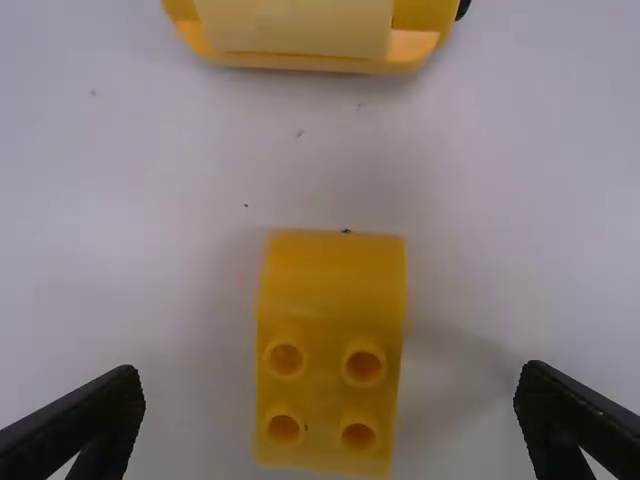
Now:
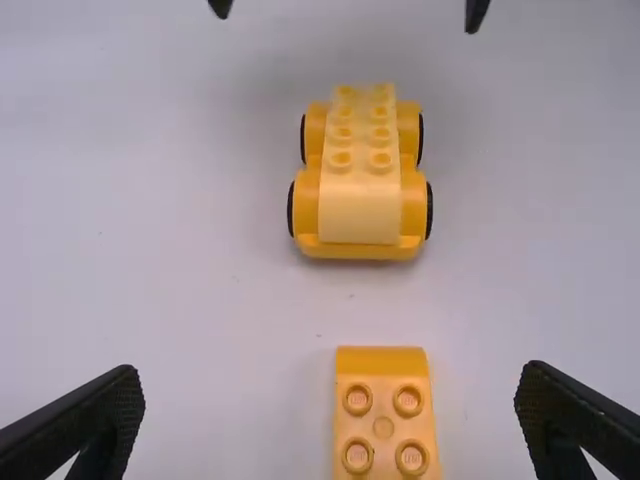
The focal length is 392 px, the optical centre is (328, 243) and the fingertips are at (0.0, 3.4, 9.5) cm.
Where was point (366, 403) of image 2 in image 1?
[301, 362]
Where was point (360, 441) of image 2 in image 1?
[290, 417]
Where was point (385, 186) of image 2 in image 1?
out of view
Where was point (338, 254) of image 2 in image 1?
[267, 65]
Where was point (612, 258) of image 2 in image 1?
out of view
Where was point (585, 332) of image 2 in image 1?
out of view
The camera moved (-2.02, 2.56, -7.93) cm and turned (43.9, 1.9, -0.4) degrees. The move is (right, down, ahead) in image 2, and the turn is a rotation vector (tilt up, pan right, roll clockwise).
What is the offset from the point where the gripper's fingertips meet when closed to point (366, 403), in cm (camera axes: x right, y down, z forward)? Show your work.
Same point in image 1: (301, 362)
Lens distortion: small
With the camera's turn undone = (301, 362) rotated by (-43.9, -1.9, 0.4) degrees = (251, 946)
Shift in y = 946 - 403 = 543 px
Pixels from centre = 946 - 243 = 703 px
Depth = (focal length * move down - pixels from centre * move ahead) / shift = (392 * 2.56 - 703 * (-7.93)) / 543 = (1003.52 - (-5574.79)) / 543 = 6578.31 / 543 = 12.1 cm
Right of the camera = (x - centre x) * depth / focal length = (366 - 328) * 12.1 / 392 = 1.2 cm
Down from the camera = (y - centre y) * depth / focal length = (403 - 243) * 12.1 / 392 = 4.9 cm
From the fingertips = (right, down, depth) - fingertips = (1.2, 4.9, 12.1) - (0.0, 3.4, 9.5) = (1.2, 1.5, 2.6) cm
Between the fingers? no
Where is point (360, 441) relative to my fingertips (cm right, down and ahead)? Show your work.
Same point in image 1: (290, 417)
Lens distortion: small
With the camera's turn undone = (290, 417) rotated by (-43.9, -1.9, 0.4) degrees = (207, 1211)
Shift in y = 1211 - 441 = 770 px
Pixels from centre = 1211 - 243 = 968 px
Depth = (focal length * move down - pixels from centre * move ahead) / shift = (392 * 2.56 - 968 * (-7.93)) / 770 = (1003.52 - (-7676.24)) / 770 = 8679.76 / 770 = 11.3 cm
Right of the camera = (x - centre x) * depth / focal length = (360 - 328) * 11.3 / 392 = 0.9 cm
Down from the camera = (y - centre y) * depth / focal length = (441 - 243) * 11.3 / 392 = 5.7 cm
From the fingertips = (right, down, depth) - fingertips = (0.9, 5.7, 11.3) - (0.0, 3.4, 9.5) = (0.9, 2.3, 1.8) cm
Between the fingers? no
